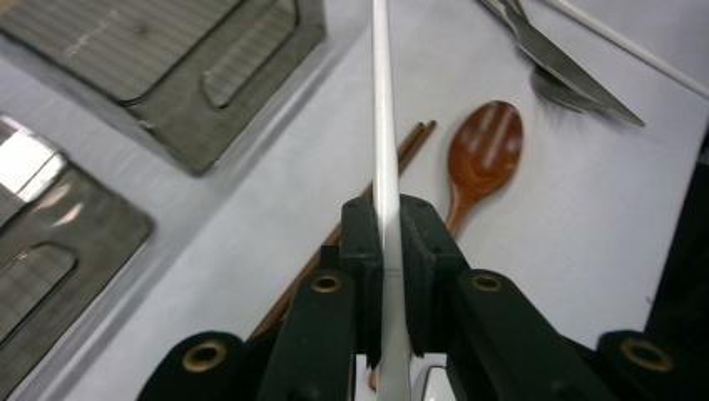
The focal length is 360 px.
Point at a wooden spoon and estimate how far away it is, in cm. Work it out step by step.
Position in the image: (485, 146)
Edge pixels: (452, 142), (500, 187)
Apparent span = √((500 - 452)² + (187 - 142)²) = 66 px
Physical span ≈ 3.8 cm
Distance = focal length · physical span / apparent span = 360 · 3.8 / 66 = 20.7 cm
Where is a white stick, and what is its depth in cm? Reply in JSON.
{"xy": [392, 371], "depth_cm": 8.0}
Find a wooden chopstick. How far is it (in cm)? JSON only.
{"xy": [415, 141], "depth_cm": 23.6}
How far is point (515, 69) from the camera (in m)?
0.259
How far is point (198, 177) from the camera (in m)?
0.233
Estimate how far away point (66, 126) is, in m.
0.249
